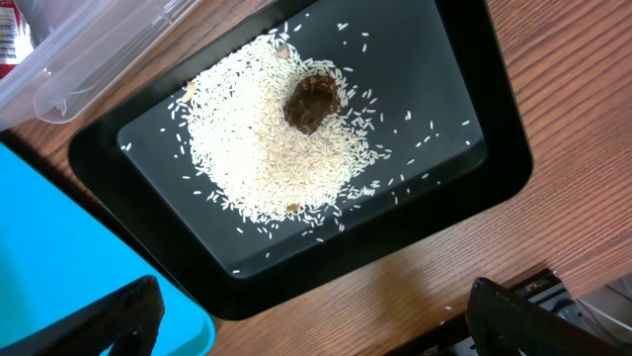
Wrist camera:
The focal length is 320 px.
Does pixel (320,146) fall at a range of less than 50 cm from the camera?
yep

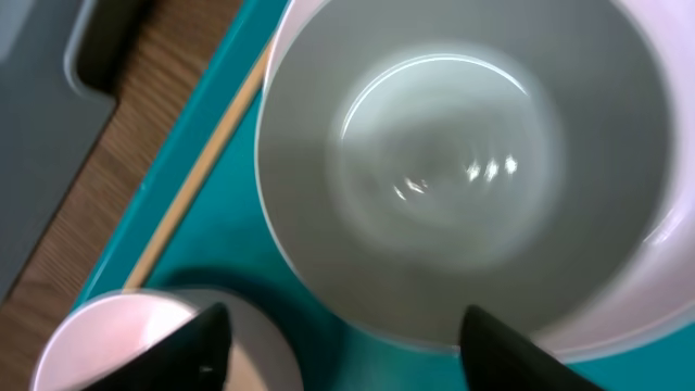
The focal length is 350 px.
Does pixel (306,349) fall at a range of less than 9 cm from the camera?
nope

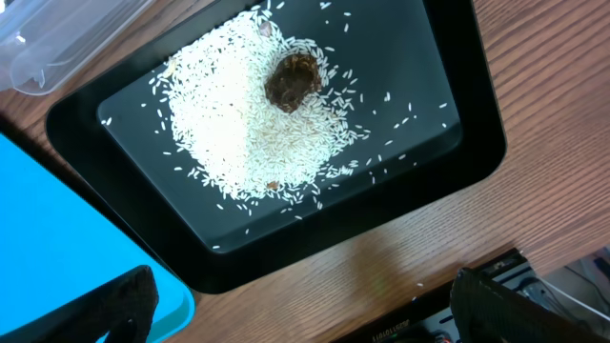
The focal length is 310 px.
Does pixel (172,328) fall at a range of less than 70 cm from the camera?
yep

